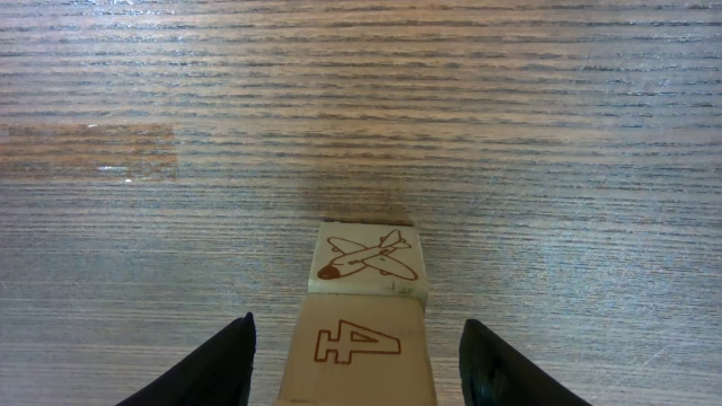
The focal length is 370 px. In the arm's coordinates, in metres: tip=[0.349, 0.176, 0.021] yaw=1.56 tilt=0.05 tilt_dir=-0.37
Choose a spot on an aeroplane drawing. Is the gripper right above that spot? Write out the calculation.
Aeroplane drawing: pixel (362, 257)
Where the gripper would land: (359, 261)
Offset right in the picture ≈ 0.002 m
Offset up in the picture ≈ 0.016 m
Picture right, in the arm's axes = (cos(yaw), sin(yaw)) = (cos(1.56), sin(1.56)) = (0.011, 1.000)
Picture up, in the arm's axes = (-sin(yaw), cos(yaw)) = (-1.000, 0.011)
Move = offset right × picture right + offset up × picture up = 0.002 × (0.011, 1.000) + 0.016 × (-1.000, 0.011) = (-0.016, 0.002) m
Goal = tip + move = (0.349, 0.176) + (-0.016, 0.002) = (0.333, 0.178) m
Distance to move = √((-0.016)² + 0.002²) = 0.016 m
Lined up (within 0.02 m)? 0.016 < 0.02, so yes
